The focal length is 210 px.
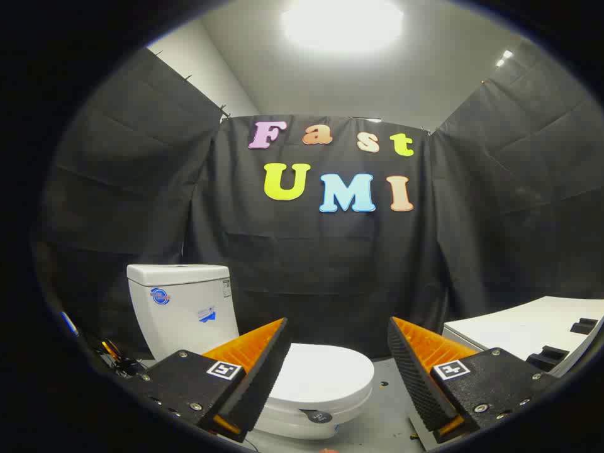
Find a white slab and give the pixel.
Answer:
[528, 330]

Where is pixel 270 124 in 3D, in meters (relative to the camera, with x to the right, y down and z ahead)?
(-0.358, -1.119, 1.768)

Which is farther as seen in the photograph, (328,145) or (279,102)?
(279,102)

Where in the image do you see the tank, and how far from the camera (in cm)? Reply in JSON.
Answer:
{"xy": [182, 308], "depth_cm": 42.5}

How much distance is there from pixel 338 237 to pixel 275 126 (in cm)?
135.5

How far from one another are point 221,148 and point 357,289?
1.679 meters

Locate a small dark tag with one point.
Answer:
(318, 416)

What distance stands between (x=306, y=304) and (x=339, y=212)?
729mm

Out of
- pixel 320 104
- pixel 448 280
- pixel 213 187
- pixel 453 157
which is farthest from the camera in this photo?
pixel 320 104

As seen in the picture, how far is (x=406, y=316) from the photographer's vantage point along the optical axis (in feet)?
3.658

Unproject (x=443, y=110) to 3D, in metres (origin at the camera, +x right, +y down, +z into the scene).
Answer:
(2.109, -2.229, 2.208)

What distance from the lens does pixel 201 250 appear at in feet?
4.225

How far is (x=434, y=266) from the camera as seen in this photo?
1122mm

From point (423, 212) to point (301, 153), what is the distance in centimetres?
110.5

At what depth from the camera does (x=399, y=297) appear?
1.157m

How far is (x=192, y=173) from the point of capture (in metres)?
1.445

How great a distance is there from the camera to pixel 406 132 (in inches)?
63.24

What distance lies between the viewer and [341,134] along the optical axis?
5.470 ft

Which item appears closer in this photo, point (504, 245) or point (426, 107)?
point (504, 245)

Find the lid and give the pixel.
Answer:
(323, 372)

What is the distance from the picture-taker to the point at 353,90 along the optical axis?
2674 millimetres
